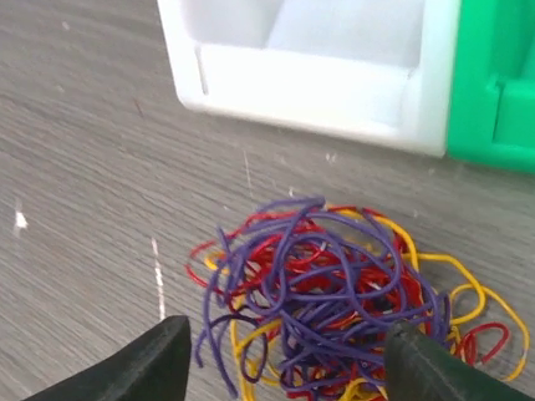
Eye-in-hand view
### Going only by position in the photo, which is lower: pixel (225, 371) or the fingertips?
Pixel (225, 371).

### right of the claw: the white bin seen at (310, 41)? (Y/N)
Y.

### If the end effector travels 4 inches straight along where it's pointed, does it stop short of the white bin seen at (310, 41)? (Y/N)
Y.

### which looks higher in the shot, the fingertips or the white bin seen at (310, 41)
The white bin seen at (310, 41).

